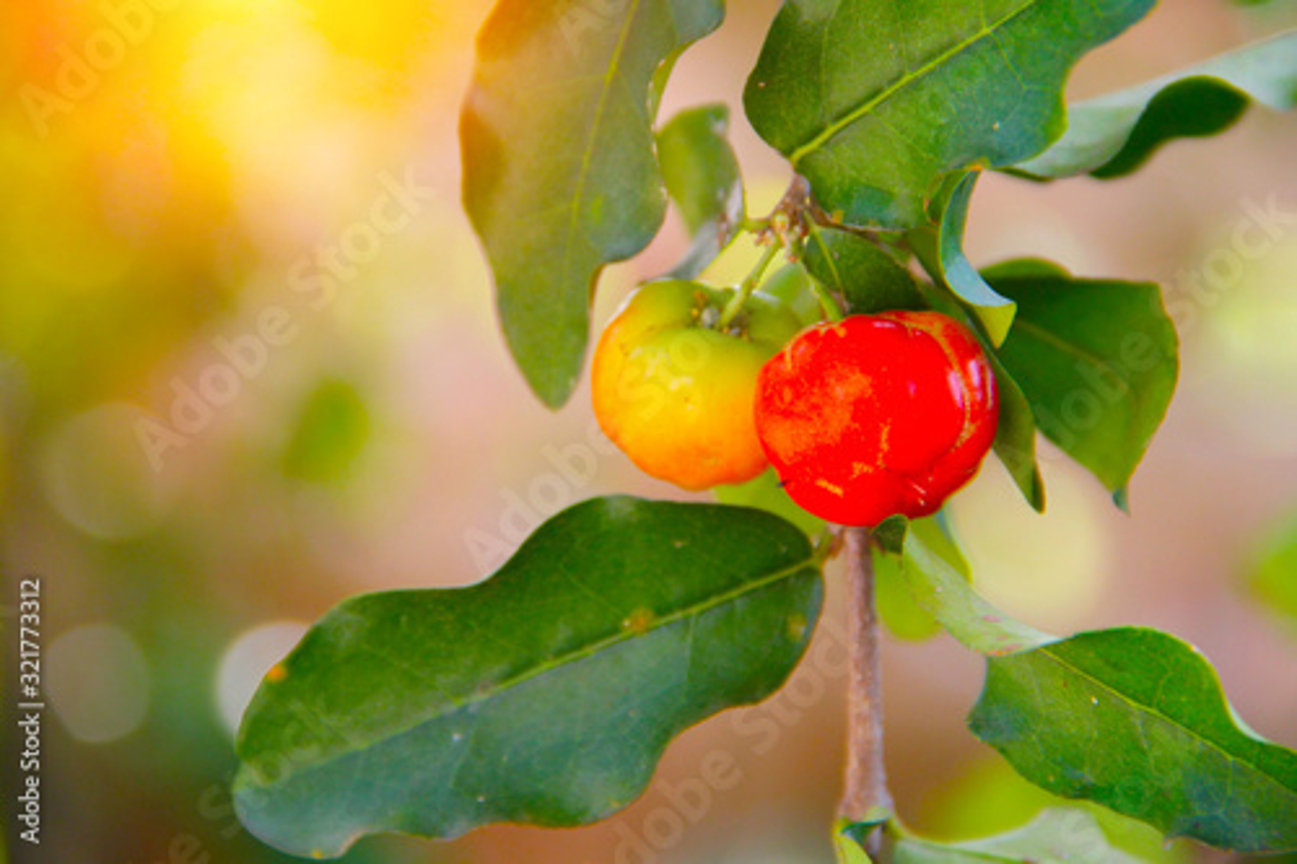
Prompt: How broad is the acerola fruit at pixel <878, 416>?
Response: 21 mm

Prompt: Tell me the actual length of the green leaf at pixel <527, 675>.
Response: 59 mm

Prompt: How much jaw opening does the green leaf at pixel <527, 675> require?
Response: 25 mm

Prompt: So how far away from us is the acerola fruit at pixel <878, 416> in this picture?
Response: 152 mm

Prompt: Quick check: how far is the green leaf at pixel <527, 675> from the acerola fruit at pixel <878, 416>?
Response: 43 mm

